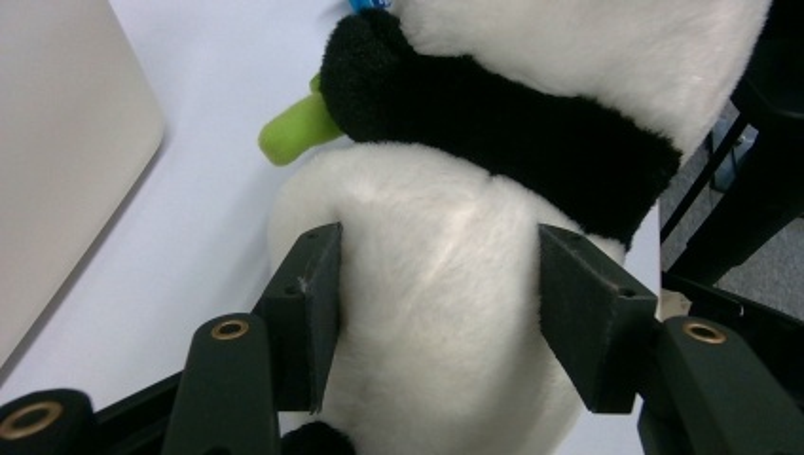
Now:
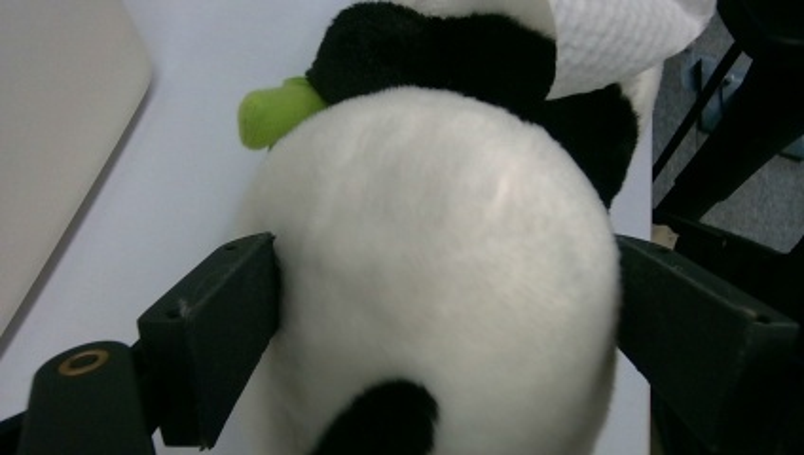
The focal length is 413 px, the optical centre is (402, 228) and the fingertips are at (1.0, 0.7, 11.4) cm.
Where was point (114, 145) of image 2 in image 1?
[122, 199]
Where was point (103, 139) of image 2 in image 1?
[111, 194]
